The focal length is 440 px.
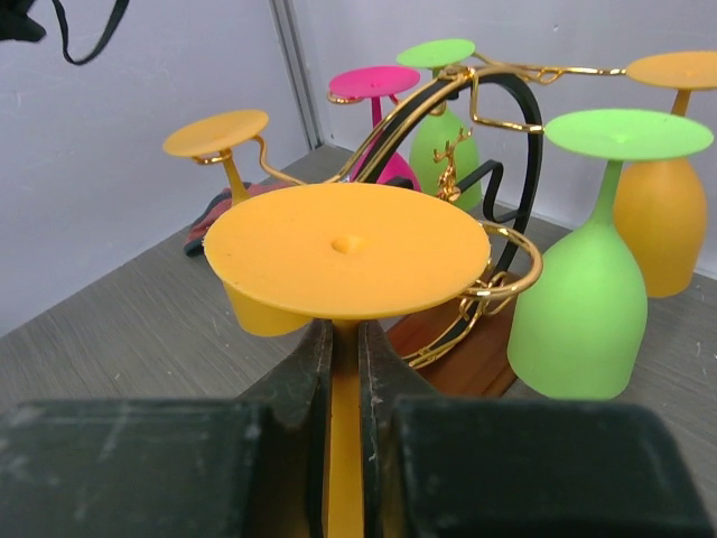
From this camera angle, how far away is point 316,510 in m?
0.07

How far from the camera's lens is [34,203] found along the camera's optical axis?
63.9 centimetres

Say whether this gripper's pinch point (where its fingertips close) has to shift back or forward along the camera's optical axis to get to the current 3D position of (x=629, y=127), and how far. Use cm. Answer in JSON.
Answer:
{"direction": "forward", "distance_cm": 8.4}

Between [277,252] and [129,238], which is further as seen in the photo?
[129,238]

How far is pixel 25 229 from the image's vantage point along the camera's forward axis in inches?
25.37

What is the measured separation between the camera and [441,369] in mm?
433

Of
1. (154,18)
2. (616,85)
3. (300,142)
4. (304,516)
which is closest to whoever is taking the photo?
(304,516)

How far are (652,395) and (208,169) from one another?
0.74 m

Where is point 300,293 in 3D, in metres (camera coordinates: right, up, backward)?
(-0.011, -0.004, -0.098)

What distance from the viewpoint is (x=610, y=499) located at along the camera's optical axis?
3.0 cm

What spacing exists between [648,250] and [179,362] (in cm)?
48.8

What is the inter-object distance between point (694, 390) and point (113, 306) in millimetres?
694

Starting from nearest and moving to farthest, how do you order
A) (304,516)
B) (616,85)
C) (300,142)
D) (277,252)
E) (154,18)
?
(304,516) < (277,252) < (616,85) < (154,18) < (300,142)

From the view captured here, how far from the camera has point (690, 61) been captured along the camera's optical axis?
0.964ft

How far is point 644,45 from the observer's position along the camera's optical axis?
43.3 cm

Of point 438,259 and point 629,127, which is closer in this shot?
point 438,259

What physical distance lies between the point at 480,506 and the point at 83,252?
2.681 ft

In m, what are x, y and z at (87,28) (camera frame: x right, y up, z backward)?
(-0.364, 0.338, -0.599)

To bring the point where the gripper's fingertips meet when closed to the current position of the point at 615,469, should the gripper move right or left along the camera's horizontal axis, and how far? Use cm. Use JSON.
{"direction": "right", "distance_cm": 2.1}

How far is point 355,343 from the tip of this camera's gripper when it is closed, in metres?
0.03

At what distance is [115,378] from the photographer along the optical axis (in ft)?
1.72

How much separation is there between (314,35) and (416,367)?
62.3 centimetres

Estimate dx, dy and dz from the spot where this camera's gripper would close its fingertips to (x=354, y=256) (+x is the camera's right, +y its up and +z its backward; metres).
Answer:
(0.003, 0.022, 0.037)

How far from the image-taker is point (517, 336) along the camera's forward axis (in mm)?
304

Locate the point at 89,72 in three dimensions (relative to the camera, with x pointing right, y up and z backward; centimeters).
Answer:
(-37.5, 28.7, -62.0)

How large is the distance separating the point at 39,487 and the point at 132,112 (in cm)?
77.2

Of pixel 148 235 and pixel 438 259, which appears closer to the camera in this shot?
pixel 438 259
